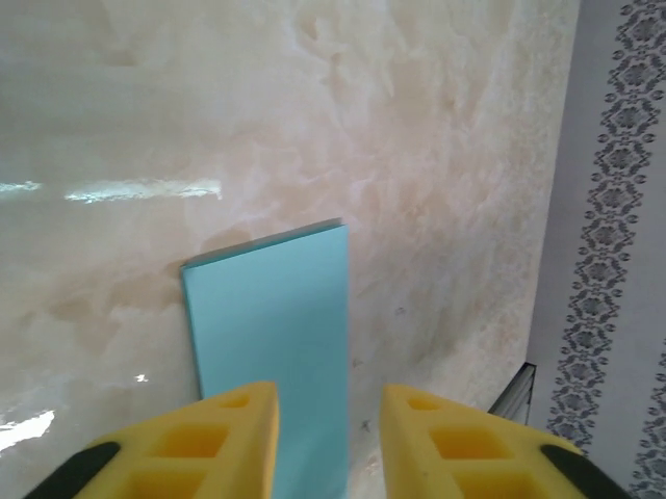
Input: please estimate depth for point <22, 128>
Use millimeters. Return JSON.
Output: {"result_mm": 105}
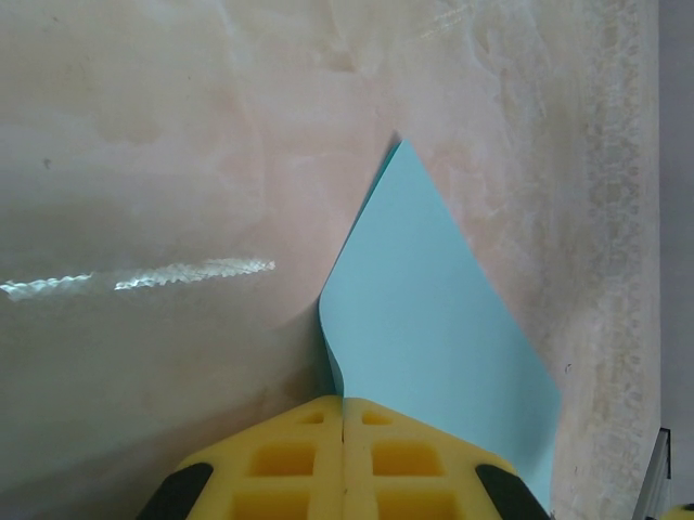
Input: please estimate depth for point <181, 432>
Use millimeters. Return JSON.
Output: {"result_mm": 74}
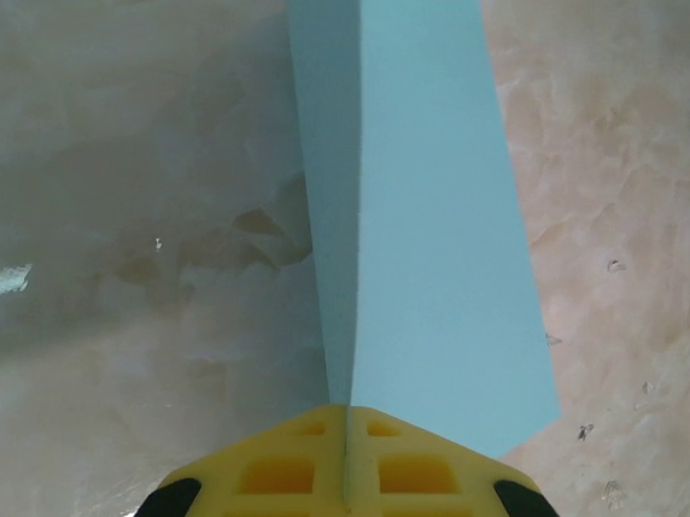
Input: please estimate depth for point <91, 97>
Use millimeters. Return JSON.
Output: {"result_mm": 125}
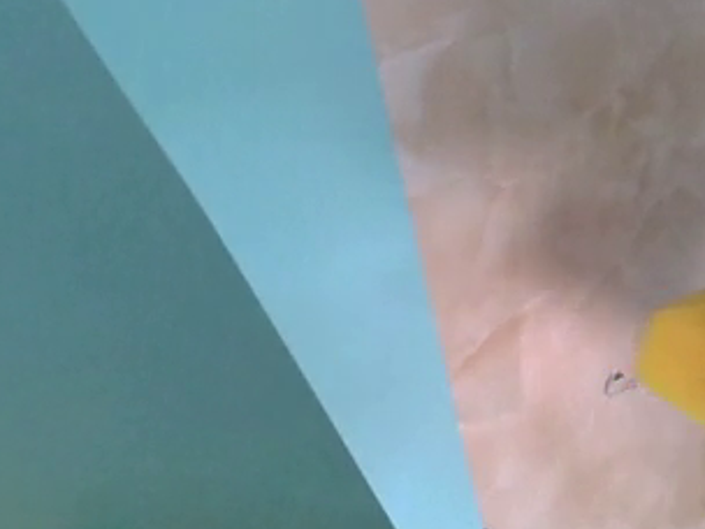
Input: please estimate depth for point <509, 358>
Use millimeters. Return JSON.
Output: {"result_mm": 209}
